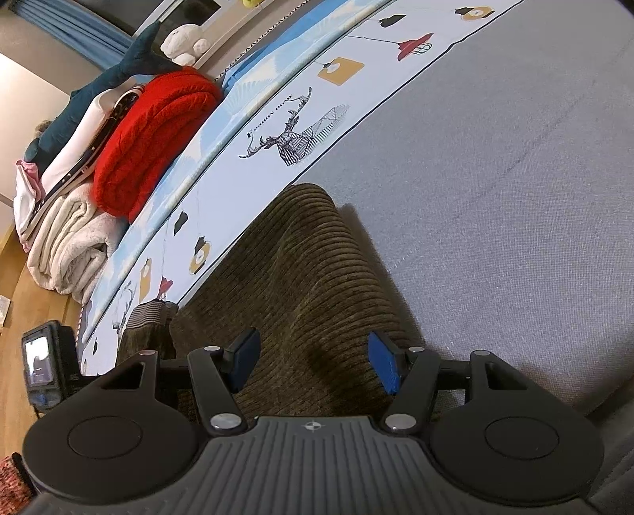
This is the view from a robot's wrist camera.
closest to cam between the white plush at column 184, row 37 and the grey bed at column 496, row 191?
the grey bed
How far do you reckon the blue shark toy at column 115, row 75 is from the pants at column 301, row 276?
110.9 cm
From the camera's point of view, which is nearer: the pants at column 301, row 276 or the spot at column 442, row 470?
the spot at column 442, row 470
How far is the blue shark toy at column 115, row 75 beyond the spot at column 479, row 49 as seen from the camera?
46.4 cm
